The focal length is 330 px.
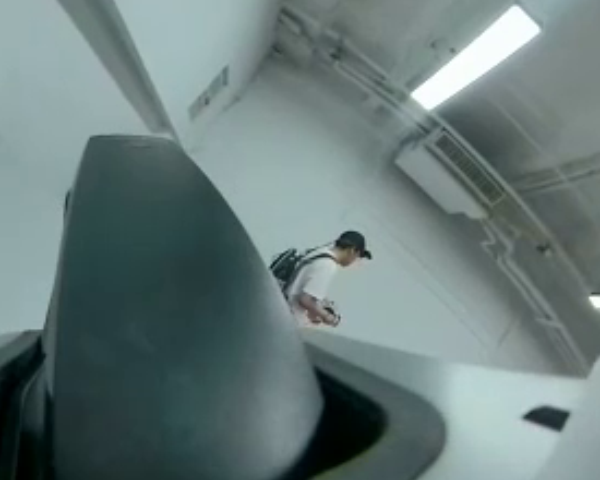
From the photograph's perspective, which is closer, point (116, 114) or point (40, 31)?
point (40, 31)

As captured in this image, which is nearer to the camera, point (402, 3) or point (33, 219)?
point (33, 219)

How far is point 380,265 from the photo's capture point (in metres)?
3.742

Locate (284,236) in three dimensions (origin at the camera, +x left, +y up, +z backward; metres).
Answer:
(0.151, 0.032, -3.477)

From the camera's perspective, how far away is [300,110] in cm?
346.1

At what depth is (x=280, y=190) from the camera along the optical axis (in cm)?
344.6

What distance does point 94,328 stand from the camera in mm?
81

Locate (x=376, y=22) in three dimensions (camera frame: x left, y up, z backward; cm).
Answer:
(-72.7, 165.6, -242.8)

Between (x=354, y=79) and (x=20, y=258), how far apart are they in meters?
3.097

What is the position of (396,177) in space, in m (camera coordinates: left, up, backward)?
(-1.055, 0.643, -3.751)

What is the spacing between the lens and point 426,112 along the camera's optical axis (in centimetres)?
292.4

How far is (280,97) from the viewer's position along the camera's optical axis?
11.167 feet

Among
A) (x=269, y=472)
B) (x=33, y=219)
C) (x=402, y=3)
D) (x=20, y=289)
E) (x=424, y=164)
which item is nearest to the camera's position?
(x=269, y=472)

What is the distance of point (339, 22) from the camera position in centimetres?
261.0

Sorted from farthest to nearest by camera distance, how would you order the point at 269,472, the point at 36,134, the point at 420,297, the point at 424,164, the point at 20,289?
1. the point at 420,297
2. the point at 424,164
3. the point at 36,134
4. the point at 20,289
5. the point at 269,472

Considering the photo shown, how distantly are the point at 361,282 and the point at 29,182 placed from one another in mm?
3335

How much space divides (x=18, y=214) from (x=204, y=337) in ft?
2.422

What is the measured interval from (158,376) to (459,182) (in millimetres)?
3535

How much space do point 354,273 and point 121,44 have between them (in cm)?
307.1

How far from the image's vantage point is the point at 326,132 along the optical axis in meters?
3.539

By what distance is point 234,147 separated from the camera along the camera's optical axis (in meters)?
3.307

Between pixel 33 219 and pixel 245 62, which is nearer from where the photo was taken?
pixel 33 219

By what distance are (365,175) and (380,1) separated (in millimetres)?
1784
